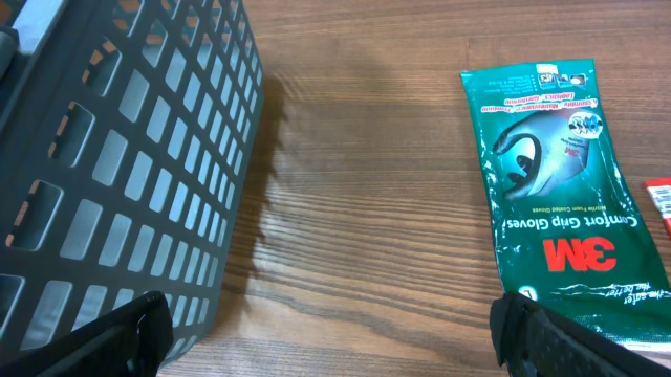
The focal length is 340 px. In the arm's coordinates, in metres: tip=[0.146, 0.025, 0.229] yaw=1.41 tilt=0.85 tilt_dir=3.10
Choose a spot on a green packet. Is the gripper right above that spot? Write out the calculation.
Green packet: pixel (579, 261)
Where the gripper would land: (370, 321)
Offset right in the picture ≈ 0.188 m
Offset up in the picture ≈ 0.050 m
Picture right, in the arm's axes = (cos(yaw), sin(yaw)) = (cos(1.41), sin(1.41)) = (0.160, 0.987)
Picture up, in the arm's axes = (-sin(yaw), cos(yaw)) = (-0.987, 0.160)
Move = offset right · picture right + offset up · picture up = 0.188 · (0.160, 0.987) + 0.050 · (-0.987, 0.160) = (-0.019, 0.194) m
New position = tip + move = (0.146, 0.025) + (-0.019, 0.194) = (0.127, 0.219) m
Distance to move = √((-0.019)² + 0.194²) = 0.195 m
Lined up (within 0.02 m)? 0.195 ≥ 0.02, so no
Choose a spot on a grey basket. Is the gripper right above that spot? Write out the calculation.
Grey basket: pixel (131, 92)
Where the gripper would land: (370, 321)
Offset right in the picture ≈ -0.114 m
Offset up in the picture ≈ 0.107 m
Picture right, in the arm's axes = (cos(yaw), sin(yaw)) = (cos(1.41), sin(1.41)) = (0.160, 0.987)
Picture up, in the arm's axes = (-sin(yaw), cos(yaw)) = (-0.987, 0.160)
Move = offset right · picture right + offset up · picture up = -0.114 · (0.160, 0.987) + 0.107 · (-0.987, 0.160) = (-0.124, -0.095) m
New position = tip + move = (0.146, 0.025) + (-0.124, -0.095) = (0.022, -0.070) m
Distance to move = √((-0.124)² + (-0.095)²) = 0.156 m
Lined up (within 0.02 m)? 0.156 ≥ 0.02, so no
